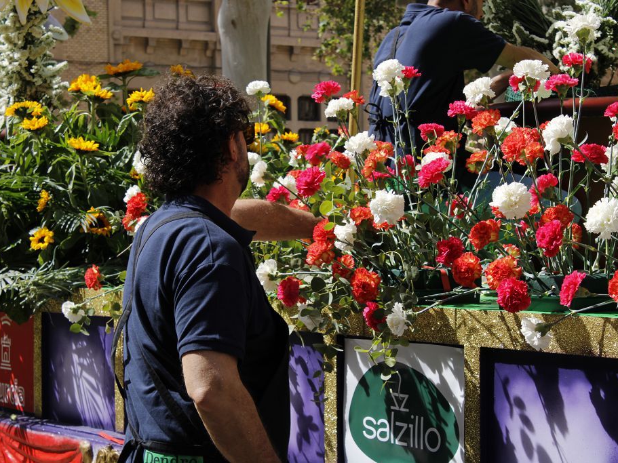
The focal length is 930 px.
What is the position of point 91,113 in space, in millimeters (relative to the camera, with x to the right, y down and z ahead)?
(-1096, -594, 4674)

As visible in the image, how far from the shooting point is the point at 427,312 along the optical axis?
8.47 ft

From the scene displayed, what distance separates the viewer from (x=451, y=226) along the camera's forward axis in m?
2.70

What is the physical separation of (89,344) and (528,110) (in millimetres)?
2013

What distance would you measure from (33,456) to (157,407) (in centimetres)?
208

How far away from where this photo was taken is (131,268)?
6.88 ft

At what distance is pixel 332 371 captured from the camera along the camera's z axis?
9.17 ft

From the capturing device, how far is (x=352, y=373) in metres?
2.79

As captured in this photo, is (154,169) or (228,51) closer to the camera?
(154,169)

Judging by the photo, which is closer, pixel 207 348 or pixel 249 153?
pixel 207 348

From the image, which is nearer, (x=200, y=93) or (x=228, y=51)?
(x=200, y=93)

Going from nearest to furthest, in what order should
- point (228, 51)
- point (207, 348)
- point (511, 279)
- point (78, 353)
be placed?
point (207, 348)
point (511, 279)
point (78, 353)
point (228, 51)

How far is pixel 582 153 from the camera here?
2.31 metres

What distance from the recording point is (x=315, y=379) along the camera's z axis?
9.57 ft

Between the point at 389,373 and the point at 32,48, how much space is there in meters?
3.81

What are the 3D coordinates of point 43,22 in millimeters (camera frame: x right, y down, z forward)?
(-1576, -1246, 5519)

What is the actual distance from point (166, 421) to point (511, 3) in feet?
8.96

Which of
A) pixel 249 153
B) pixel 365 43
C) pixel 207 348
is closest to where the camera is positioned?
pixel 207 348

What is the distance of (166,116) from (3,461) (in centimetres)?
259

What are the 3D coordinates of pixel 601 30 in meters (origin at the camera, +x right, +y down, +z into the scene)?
(1.16, -0.80, 3.67)

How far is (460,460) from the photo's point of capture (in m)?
2.51

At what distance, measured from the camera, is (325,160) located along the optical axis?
116 inches

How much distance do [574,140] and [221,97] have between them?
1.04 metres
